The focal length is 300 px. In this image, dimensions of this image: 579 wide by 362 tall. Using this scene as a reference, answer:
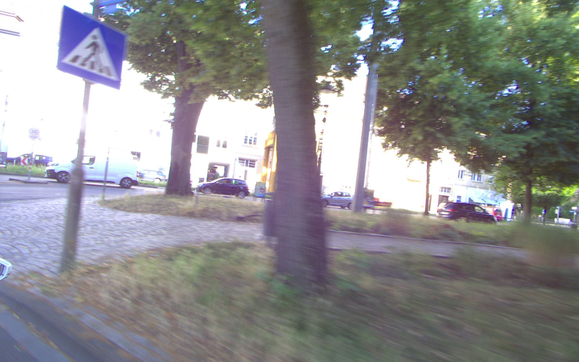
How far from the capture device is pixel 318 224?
9.85ft

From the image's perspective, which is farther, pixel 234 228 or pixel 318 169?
pixel 234 228

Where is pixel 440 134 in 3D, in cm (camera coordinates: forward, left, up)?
(1102, -553, 192)

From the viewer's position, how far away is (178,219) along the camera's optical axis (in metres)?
7.56

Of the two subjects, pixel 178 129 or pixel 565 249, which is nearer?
pixel 565 249

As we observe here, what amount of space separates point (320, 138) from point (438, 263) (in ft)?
10.4

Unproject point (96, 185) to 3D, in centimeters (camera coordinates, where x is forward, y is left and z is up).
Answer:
(1911, 1251, 21)

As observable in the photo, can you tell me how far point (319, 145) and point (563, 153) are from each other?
649 inches

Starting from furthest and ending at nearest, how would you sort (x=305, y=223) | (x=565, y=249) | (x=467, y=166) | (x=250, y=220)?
(x=467, y=166) → (x=250, y=220) → (x=565, y=249) → (x=305, y=223)

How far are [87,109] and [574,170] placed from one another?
134 ft

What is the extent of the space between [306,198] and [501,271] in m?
3.12

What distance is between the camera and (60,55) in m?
3.36

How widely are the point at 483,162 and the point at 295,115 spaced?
1348 cm

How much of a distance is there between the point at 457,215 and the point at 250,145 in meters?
25.6

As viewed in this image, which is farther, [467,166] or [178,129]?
[467,166]

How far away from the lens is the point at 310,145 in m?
3.01

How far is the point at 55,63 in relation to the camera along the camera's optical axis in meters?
3.34

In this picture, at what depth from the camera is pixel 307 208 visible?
2.99m

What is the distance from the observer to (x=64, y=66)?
340 cm

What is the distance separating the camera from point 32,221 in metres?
6.19

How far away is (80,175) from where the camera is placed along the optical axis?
1778cm

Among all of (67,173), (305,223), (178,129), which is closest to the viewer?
(305,223)

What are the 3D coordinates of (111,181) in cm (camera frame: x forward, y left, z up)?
(1871, 1126, 46)
